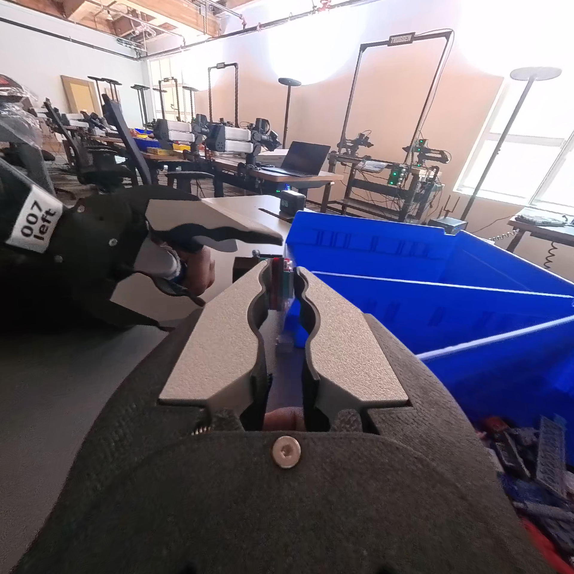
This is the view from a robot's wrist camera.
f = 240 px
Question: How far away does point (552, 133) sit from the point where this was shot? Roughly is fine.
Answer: Around 258 centimeters

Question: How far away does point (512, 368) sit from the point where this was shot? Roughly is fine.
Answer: Around 18 centimeters

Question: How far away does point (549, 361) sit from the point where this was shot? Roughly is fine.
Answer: Around 21 centimeters

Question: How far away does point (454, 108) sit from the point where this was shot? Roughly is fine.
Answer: Around 294 centimeters

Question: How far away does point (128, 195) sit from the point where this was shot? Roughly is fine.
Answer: Around 18 centimeters

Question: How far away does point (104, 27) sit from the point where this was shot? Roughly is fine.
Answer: Around 500 centimeters

